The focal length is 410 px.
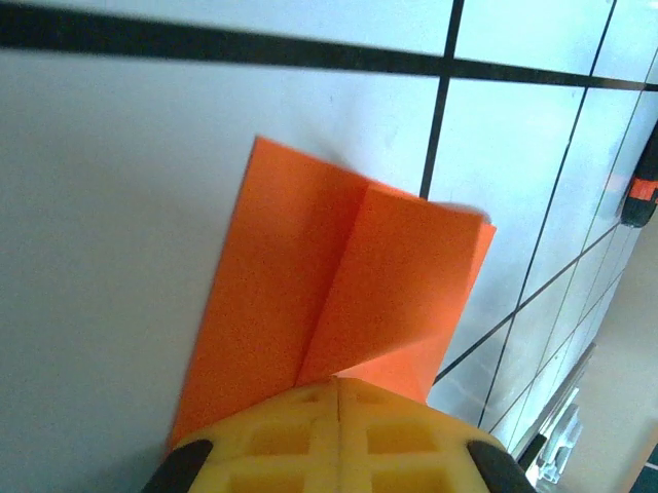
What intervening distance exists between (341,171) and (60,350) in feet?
0.161

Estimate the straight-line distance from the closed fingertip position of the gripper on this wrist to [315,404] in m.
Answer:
0.019

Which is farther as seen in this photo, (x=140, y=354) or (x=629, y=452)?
(x=629, y=452)

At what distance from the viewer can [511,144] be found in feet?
0.392

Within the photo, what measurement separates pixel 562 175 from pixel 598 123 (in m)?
0.036

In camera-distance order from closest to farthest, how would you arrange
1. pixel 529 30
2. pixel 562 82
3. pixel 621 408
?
pixel 529 30
pixel 562 82
pixel 621 408

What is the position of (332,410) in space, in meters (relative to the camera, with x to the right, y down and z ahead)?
(0.001, 0.029, 0.074)

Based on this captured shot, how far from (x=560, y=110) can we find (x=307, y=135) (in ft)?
0.383

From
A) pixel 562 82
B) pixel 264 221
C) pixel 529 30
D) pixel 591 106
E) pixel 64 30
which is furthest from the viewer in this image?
pixel 591 106

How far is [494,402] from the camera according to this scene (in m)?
0.229

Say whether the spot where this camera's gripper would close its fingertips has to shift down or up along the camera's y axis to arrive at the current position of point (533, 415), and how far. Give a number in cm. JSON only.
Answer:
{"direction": "down", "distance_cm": 11.9}

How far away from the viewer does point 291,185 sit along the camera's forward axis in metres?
0.064

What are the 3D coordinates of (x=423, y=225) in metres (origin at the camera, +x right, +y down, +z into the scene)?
(0.019, -0.005, 0.080)

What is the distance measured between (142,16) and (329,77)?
28mm

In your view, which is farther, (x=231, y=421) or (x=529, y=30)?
(x=529, y=30)

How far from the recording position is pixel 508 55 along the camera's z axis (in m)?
0.099

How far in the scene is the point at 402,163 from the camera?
0.275 feet

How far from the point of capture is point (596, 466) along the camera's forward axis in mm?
644

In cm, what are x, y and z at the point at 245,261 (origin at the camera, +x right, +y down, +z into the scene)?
(-1.3, 0.2, 6.3)

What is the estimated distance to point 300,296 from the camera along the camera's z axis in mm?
76

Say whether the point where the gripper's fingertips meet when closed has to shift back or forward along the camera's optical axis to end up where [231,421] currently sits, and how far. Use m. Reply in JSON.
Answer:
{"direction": "back", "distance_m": 0.024}

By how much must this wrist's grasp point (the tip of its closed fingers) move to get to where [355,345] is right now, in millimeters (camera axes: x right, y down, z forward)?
(4, -14, -8)

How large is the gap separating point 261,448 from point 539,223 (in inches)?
5.72

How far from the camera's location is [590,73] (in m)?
0.148

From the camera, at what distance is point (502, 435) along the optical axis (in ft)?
0.959

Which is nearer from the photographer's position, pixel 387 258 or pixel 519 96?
pixel 387 258
